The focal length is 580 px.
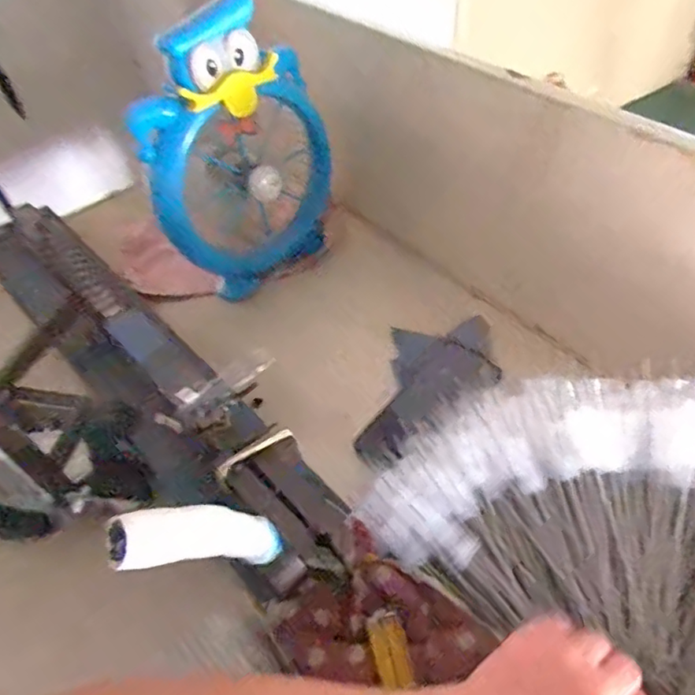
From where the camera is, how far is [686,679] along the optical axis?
1.272ft

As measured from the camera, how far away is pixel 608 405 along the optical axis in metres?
0.388

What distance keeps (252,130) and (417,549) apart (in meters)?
0.492

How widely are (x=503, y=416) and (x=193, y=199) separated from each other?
0.451 meters

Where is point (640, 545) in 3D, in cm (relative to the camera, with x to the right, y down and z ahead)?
(21.0, 14.2, 39.5)

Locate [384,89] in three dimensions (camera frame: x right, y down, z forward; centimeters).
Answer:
(6.5, -44.7, 99.2)

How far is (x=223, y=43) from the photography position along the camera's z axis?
597 mm

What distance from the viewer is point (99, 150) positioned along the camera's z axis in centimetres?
151.6

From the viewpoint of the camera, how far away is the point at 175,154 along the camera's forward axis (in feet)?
2.056

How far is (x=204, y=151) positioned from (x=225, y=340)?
244 millimetres

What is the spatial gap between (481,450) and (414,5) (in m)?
1.423

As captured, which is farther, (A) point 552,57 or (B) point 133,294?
(A) point 552,57

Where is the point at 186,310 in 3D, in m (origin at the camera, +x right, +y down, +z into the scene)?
(-0.208, -0.048, 0.783)

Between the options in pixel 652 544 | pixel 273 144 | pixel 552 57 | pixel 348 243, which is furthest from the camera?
pixel 552 57

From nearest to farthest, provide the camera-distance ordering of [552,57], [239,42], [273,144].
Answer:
[239,42] → [273,144] → [552,57]

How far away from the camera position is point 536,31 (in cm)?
179.4

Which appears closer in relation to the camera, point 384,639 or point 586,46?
point 384,639

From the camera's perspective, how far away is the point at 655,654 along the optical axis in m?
0.394

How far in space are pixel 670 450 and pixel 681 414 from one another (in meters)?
0.026

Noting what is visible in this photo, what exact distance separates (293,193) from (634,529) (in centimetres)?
62.1

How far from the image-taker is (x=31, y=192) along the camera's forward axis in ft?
5.147

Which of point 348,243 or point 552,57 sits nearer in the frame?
point 348,243

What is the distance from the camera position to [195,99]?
1.929 ft
